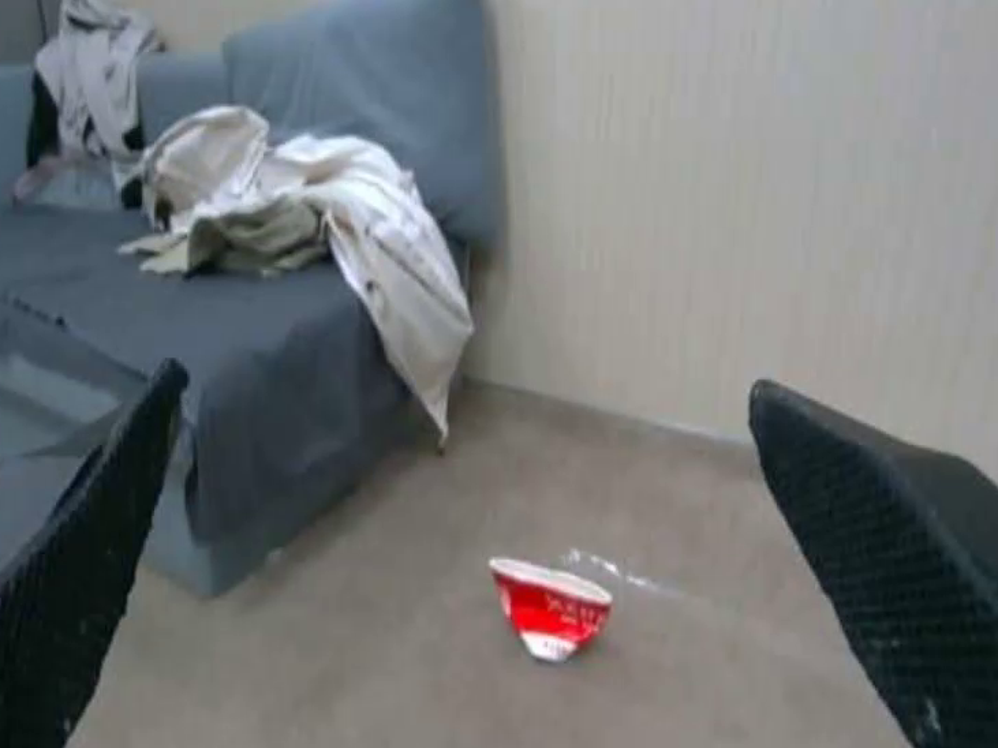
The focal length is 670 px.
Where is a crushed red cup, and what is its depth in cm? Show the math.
Location: (550, 606)
Edge pixels: (501, 602), (602, 627)
Span in the image = sqrt((602 - 501)^2 + (627 - 602)^2) = 104 px
True span: about 12.8 cm
Depth = focal length * true span / span in the image = 670 * 12.8 / 104 = 82.5 cm
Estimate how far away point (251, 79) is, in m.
1.435
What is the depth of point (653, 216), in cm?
121.4
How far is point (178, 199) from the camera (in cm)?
137.9
